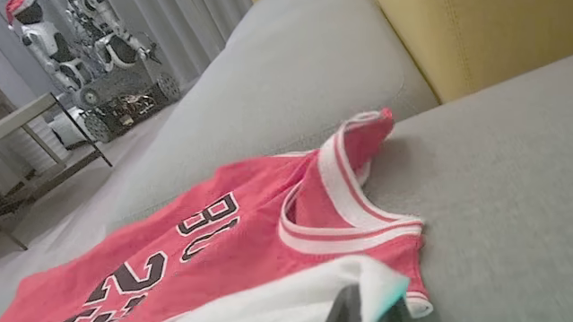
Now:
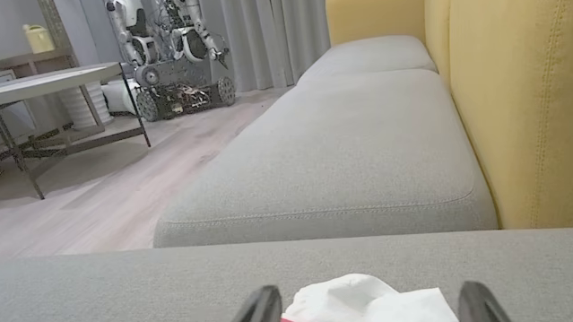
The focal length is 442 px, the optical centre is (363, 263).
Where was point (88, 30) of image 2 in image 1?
[15, 73]
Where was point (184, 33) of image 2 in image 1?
[107, 42]
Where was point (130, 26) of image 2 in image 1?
[53, 54]
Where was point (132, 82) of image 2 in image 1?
[74, 109]
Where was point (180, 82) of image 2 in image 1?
[121, 93]
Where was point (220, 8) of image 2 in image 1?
[134, 5]
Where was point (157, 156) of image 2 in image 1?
[120, 172]
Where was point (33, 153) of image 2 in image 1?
[3, 210]
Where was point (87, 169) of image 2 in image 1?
[59, 207]
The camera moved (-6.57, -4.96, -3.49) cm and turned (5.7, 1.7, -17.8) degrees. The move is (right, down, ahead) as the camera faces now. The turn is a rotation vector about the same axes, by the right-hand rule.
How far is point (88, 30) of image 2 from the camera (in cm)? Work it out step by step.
In image 1: (15, 73)
Lens distortion: too large to triangulate
Depth ≈ 357.1 cm
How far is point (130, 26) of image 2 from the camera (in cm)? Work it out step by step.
In image 1: (53, 54)
Lens distortion: too large to triangulate
Depth ≈ 321.8 cm
